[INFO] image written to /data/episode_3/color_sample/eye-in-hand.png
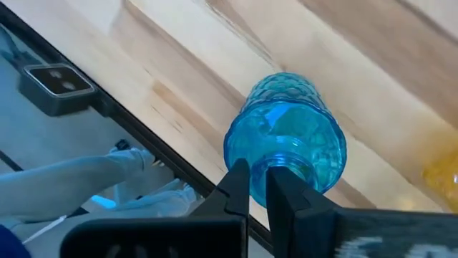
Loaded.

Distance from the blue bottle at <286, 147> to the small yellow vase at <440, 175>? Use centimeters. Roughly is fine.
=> About 13 centimetres apart.
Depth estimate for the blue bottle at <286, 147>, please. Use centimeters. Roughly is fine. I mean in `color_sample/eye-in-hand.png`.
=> 11 centimetres.
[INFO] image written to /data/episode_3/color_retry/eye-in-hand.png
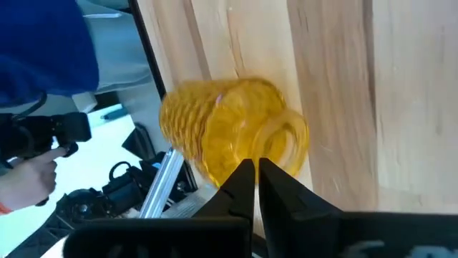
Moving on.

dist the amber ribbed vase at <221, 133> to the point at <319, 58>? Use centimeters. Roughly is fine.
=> 7 centimetres or so.
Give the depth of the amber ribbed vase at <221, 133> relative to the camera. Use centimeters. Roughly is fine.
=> Its depth is about 14 centimetres.
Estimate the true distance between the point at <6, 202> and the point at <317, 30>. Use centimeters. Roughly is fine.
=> About 49 centimetres, straight-line.
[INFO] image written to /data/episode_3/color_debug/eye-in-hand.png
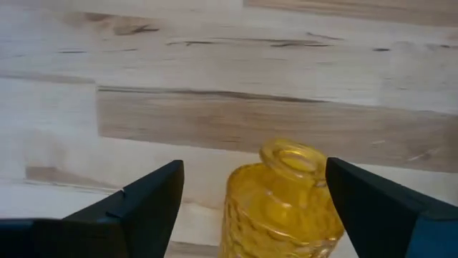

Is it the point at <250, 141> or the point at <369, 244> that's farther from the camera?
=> The point at <250, 141> is deeper.
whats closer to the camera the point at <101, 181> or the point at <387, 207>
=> Closer: the point at <387, 207>
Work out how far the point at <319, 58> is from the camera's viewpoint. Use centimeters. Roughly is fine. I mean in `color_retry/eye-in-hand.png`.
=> Looks like 13 centimetres.
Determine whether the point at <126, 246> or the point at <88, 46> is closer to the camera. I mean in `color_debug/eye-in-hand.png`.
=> That would be the point at <126, 246>.
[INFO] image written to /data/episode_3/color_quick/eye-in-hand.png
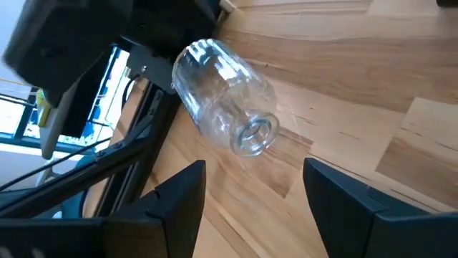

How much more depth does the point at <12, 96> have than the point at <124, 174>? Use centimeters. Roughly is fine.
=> My estimate is 188 centimetres.
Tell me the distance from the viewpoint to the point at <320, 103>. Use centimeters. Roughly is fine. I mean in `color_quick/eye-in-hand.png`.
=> About 16 centimetres.
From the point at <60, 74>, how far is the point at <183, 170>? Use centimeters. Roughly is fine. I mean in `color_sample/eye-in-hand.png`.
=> 16 centimetres
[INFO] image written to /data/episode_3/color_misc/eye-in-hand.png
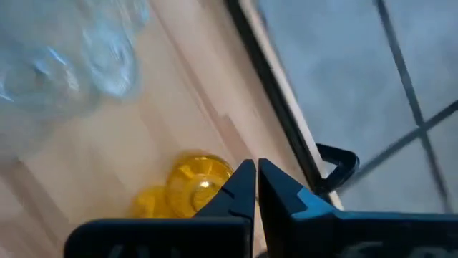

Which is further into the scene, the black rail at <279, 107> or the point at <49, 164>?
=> The black rail at <279, 107> is deeper.
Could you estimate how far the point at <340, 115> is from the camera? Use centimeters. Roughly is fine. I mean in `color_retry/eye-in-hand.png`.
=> I'd say 14 centimetres.
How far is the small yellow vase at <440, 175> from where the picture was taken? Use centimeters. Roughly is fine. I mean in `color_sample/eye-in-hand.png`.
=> About 16 centimetres from the camera.
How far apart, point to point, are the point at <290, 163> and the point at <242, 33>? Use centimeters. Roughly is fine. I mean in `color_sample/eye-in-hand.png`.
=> About 14 centimetres.
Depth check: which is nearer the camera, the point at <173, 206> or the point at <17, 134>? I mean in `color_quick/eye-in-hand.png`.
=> The point at <173, 206>, by the look of it.
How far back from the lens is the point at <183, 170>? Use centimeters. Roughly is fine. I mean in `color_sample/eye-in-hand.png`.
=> The camera is 26 centimetres from the point at <183, 170>.
